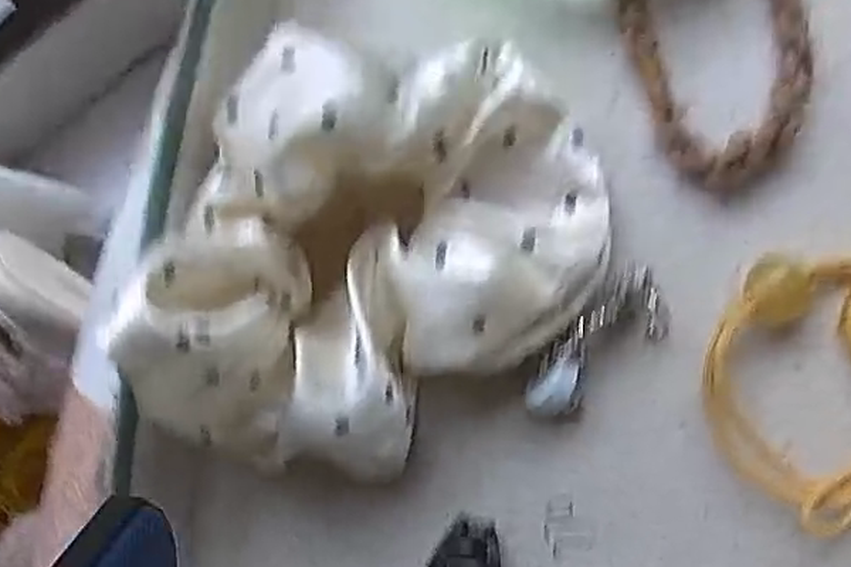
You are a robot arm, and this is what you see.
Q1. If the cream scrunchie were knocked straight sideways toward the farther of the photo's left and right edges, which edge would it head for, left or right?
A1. Right.

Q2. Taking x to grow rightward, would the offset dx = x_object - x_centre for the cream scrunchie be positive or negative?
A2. Negative.

